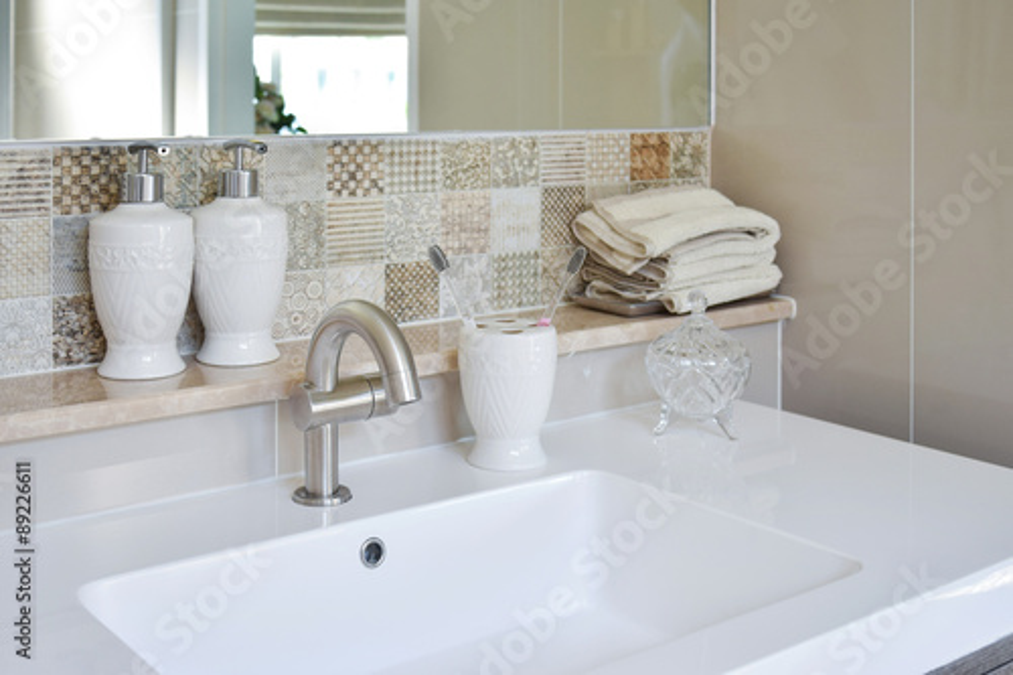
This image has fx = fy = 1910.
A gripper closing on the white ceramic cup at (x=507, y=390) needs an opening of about 6.9cm.
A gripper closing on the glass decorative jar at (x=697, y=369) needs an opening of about 8.2cm.
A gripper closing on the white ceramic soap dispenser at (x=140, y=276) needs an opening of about 7.3cm.
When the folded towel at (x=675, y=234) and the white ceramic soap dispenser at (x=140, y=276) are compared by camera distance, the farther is the folded towel.
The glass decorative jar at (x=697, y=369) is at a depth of 156.2cm.
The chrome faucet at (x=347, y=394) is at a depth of 139.4cm.
